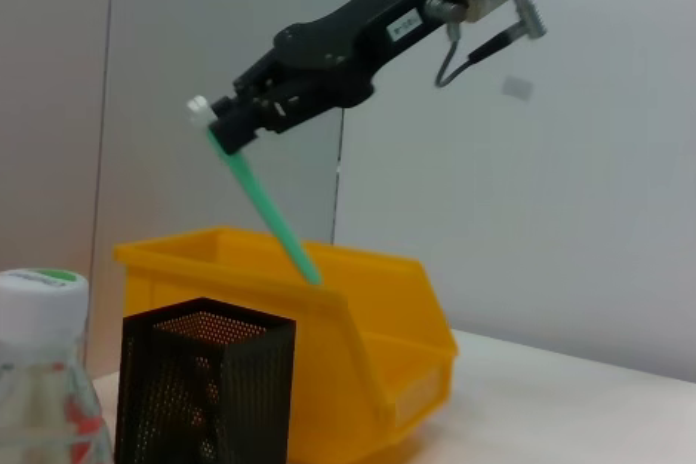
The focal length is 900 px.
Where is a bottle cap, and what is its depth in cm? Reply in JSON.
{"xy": [36, 307], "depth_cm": 28.3}
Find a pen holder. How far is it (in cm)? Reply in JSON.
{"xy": [206, 366], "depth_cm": 47.2}
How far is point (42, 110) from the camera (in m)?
0.643
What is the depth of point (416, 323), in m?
0.673
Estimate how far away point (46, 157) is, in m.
0.652
